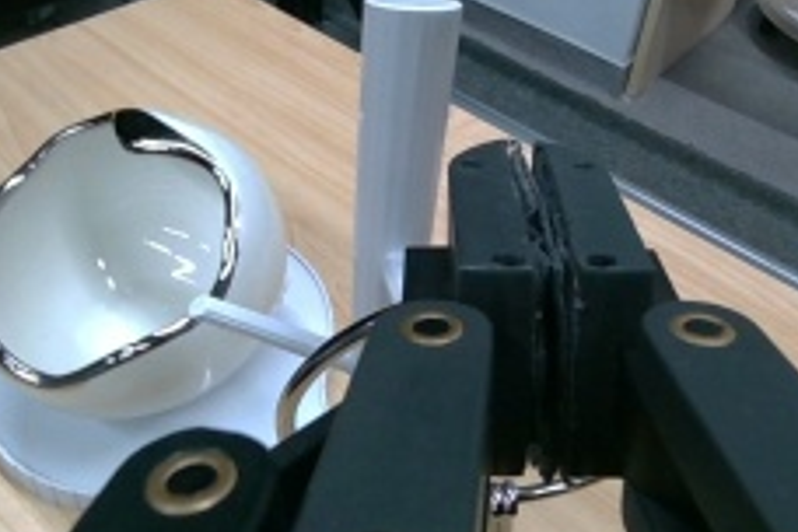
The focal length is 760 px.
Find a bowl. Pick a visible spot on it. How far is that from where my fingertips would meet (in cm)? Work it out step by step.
Where the fingertips would meet: pixel (513, 215), depth ≈ 11.2 cm
Bowl: pixel (127, 232), depth ≈ 37.8 cm
Forward = object depth − fingertip depth = 37.8 − 11.2 = 26.6 cm
Right of the fingertips ≈ -17.1 cm
Down from the fingertips ≈ 2.8 cm
Total distance = √(forward² + right² + down²) = √(26.6² + (-17.1)² + 2.8²) = 31.7 cm
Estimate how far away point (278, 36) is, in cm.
63.3
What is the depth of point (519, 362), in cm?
8.3
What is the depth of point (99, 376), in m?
0.285
